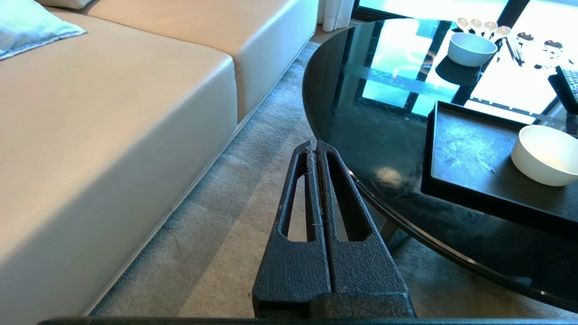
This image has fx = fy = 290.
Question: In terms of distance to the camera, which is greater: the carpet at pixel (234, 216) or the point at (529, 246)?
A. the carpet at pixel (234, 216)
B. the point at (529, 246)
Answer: A. the carpet at pixel (234, 216)

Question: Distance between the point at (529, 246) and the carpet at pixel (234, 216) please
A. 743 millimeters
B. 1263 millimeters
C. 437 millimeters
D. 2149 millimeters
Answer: A. 743 millimeters

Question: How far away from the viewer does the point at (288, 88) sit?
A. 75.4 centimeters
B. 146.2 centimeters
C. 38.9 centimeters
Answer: B. 146.2 centimeters

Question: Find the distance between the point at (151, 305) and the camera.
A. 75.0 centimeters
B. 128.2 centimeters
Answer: A. 75.0 centimeters

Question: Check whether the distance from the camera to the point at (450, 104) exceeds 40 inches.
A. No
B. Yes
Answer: A. No

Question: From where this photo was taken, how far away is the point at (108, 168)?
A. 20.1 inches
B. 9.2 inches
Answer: A. 20.1 inches

